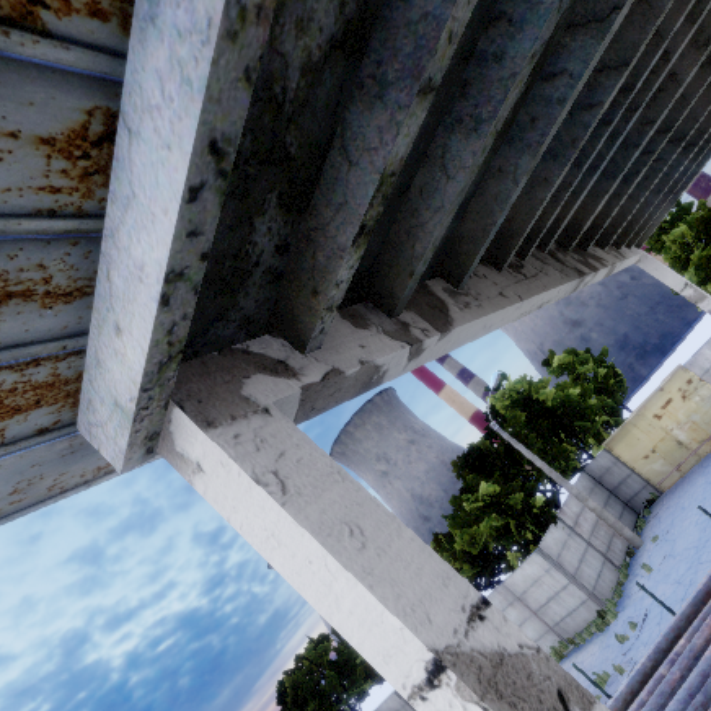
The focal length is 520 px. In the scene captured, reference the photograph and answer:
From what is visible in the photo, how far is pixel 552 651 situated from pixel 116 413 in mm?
24514

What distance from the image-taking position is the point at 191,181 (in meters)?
1.53

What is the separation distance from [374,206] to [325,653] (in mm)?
42398

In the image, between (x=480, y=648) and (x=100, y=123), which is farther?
(x=480, y=648)

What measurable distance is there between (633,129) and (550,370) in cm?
3738

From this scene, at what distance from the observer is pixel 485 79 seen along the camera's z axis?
2.97 m

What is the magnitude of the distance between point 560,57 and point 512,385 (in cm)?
3135

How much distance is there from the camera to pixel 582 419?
100.0ft

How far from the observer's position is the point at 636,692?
6.04 meters

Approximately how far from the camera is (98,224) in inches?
69.1

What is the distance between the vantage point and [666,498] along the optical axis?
24.2 m

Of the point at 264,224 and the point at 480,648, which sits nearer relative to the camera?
the point at 480,648

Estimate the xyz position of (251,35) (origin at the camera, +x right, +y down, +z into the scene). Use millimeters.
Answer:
(-240, -768, 1418)

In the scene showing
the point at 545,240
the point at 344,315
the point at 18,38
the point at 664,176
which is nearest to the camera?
the point at 18,38

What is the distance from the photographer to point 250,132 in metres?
2.03

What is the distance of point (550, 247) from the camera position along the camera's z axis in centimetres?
749

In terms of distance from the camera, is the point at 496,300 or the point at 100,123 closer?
the point at 100,123

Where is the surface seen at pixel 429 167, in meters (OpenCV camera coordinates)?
(0.47, -1.10, 3.26)

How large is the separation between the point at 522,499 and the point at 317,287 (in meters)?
24.5

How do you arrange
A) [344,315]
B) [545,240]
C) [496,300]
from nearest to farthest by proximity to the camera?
1. [344,315]
2. [496,300]
3. [545,240]

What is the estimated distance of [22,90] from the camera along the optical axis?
4.60 feet

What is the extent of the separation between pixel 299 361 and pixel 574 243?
690cm

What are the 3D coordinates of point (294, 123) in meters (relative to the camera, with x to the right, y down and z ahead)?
(-0.22, -0.88, 2.18)
